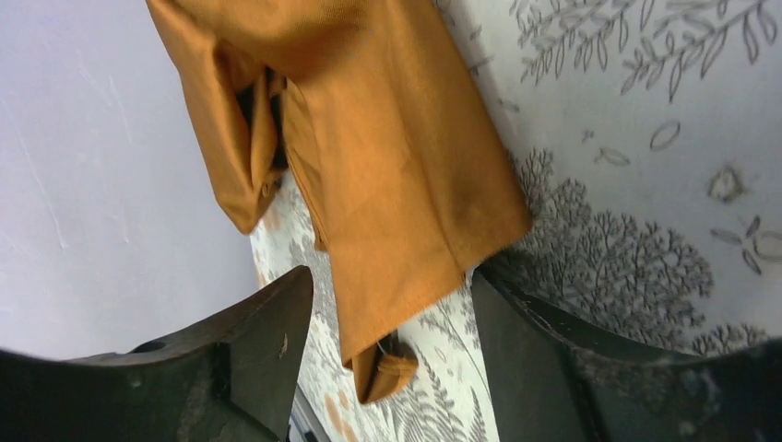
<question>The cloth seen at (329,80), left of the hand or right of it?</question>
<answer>Left, no doubt.</answer>
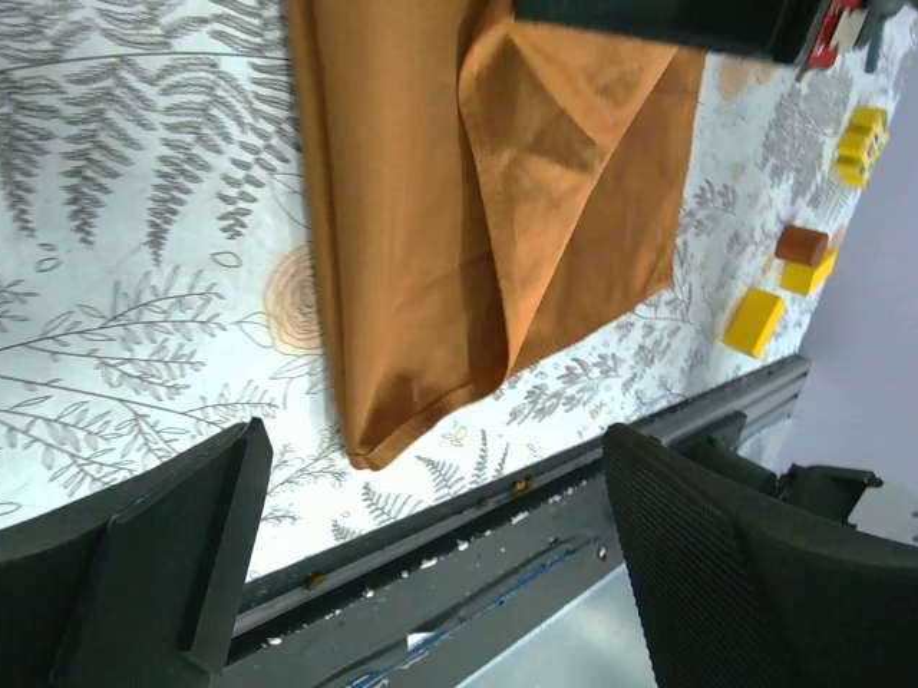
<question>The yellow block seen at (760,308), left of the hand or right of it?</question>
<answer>Right, no doubt.</answer>
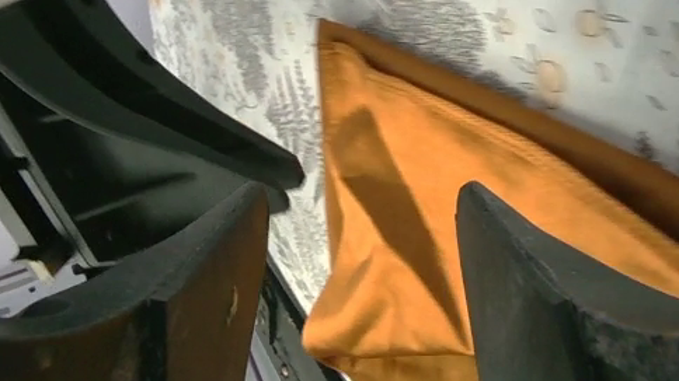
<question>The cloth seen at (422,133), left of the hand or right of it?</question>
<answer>Right, no doubt.</answer>
